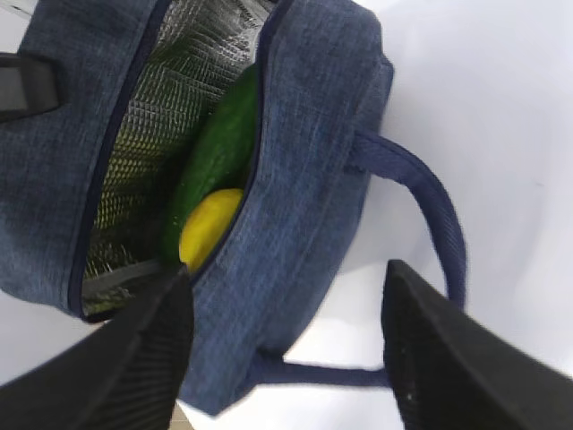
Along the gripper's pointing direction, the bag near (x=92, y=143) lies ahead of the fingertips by 11.9 centimetres.
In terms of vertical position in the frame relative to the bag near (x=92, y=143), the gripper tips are further down.
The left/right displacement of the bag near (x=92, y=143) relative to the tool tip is 9.5 centimetres to the left.
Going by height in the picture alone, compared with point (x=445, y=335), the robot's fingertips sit higher.
